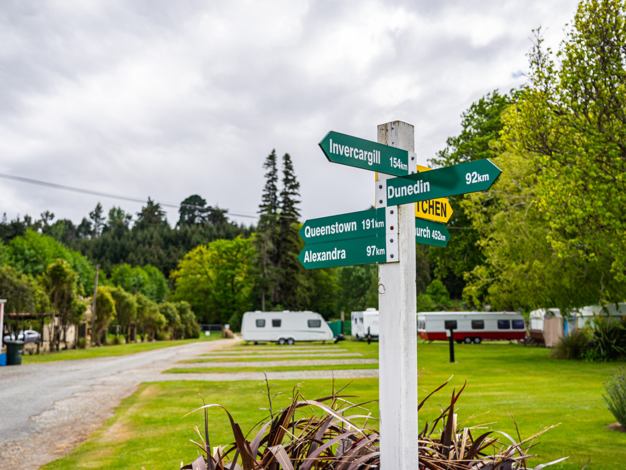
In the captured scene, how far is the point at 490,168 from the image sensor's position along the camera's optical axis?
2.42 meters

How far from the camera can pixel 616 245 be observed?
1024 centimetres

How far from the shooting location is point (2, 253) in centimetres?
5038

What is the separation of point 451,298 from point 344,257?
5406 centimetres

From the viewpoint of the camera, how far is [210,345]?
37.8 m

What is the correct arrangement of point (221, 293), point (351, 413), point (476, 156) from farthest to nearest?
point (221, 293), point (476, 156), point (351, 413)

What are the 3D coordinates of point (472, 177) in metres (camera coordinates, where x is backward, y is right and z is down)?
(-2.48, 0.74, -0.27)

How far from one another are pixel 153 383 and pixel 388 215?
12.6 metres

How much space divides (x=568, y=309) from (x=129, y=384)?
16.3 metres

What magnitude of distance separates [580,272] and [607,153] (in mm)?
9895

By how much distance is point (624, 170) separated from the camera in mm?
10326

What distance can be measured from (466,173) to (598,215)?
9.61 m

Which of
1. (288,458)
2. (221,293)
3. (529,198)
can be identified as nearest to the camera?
(288,458)

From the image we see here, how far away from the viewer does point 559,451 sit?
6.17 metres

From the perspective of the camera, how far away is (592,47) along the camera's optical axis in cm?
1069

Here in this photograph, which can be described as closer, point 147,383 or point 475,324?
point 147,383

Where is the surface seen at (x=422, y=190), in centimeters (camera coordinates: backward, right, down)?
(-252, 52, -21)

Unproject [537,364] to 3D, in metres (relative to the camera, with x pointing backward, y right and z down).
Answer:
(-18.24, 7.65, 4.44)

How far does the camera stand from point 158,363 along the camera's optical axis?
2109 cm

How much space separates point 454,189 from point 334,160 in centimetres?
58

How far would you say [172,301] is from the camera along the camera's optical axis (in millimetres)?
74247

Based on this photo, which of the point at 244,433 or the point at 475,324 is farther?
the point at 475,324
